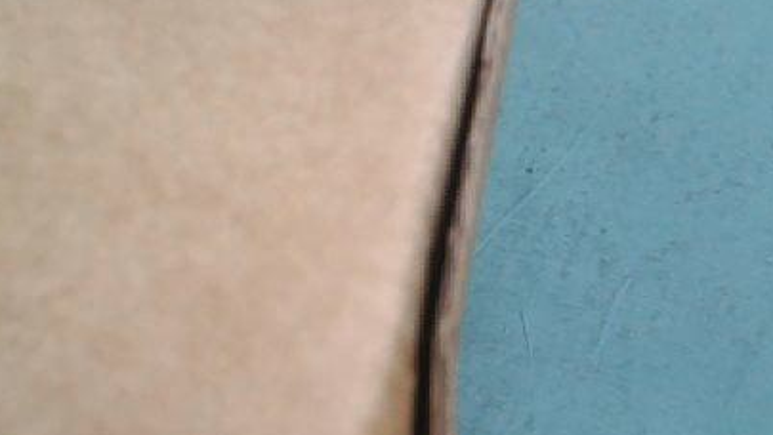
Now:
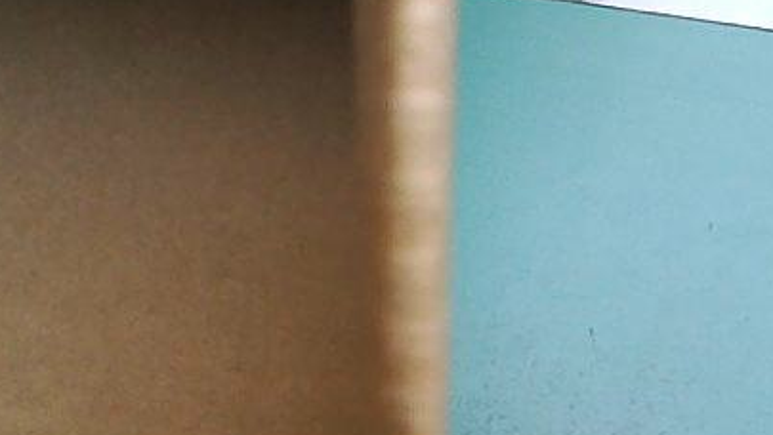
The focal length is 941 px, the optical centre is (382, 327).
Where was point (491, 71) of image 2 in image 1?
out of view
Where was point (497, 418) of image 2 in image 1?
[667, 117]
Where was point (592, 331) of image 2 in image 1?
out of view
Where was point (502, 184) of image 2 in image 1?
out of view
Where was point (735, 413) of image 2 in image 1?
out of view
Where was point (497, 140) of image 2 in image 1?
out of view
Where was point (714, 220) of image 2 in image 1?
out of view
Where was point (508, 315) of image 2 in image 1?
out of view
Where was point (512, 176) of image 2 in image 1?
out of view
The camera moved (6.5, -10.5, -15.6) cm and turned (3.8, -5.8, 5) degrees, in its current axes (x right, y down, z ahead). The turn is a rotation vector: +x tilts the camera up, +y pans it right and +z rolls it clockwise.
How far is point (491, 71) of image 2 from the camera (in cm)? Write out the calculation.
In image 1: out of view, so can't triangulate
Depth ~ 56.4 cm
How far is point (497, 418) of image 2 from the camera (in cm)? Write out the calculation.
In image 1: (667, 117)
Lens distortion: small
Corrected for the turn = (667, 117) rotated by (-3.8, 5.8, -5) degrees = (752, 147)
Shift in y = 147 - 418 = -271 px
Pixels from centre = 147 - 327 = -180 px
Depth = (focal length * move down - pixels from centre * move ahead) / shift = (941 * (-10.5) - (-180) * (-15.6)) / (-271) = (-9880.5 - 2808) / (-271) = -12688.5 / (-271) = 46.8 cm
